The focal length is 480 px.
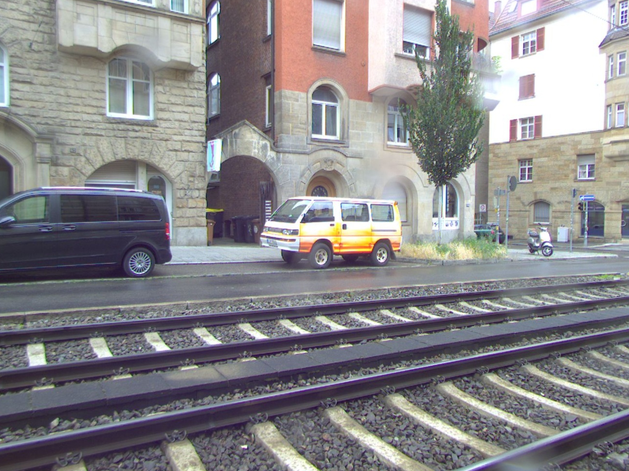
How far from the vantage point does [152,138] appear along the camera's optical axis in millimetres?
15058

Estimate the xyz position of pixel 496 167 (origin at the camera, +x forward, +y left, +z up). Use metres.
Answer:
(41.21, -15.39, 5.56)

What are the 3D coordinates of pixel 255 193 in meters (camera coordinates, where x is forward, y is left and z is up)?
(19.45, 2.42, 1.66)

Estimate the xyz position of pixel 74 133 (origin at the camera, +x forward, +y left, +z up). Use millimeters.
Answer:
(13818, 7131, 2905)

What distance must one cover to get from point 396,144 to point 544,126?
2234 centimetres

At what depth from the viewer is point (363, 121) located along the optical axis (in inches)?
778

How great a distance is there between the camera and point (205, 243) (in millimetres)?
15861

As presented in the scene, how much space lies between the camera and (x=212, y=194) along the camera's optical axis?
23475mm

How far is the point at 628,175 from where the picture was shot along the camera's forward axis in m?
32.9

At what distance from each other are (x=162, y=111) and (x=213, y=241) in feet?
15.7

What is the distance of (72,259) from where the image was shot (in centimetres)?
974

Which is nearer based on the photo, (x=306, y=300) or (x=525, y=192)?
(x=306, y=300)

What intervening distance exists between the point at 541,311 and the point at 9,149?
13656 mm

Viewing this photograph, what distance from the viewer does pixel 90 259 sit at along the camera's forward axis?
9.94 metres

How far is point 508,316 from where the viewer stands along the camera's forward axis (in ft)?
25.5

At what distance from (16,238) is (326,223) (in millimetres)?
7482

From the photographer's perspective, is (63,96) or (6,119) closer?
(6,119)

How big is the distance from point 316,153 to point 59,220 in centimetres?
1082

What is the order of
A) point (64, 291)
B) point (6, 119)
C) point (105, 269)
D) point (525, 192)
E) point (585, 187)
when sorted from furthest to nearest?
point (525, 192)
point (585, 187)
point (6, 119)
point (105, 269)
point (64, 291)

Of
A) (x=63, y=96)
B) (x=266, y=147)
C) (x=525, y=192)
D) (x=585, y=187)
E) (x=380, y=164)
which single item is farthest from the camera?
(x=525, y=192)

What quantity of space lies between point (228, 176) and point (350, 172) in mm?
5826

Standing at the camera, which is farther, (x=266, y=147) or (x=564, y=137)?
(x=564, y=137)

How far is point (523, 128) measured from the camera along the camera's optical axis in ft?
130
